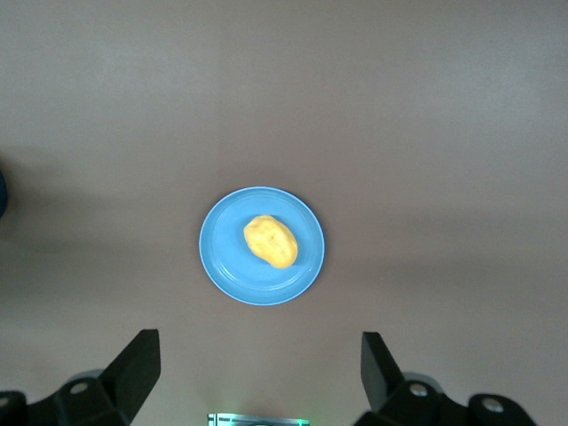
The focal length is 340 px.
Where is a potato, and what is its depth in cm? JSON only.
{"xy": [271, 240], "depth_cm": 50.2}
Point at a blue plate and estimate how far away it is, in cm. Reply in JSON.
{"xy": [241, 274], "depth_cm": 57.2}
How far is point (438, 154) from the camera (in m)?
0.522
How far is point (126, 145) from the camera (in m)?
0.535
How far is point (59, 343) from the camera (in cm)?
62.4
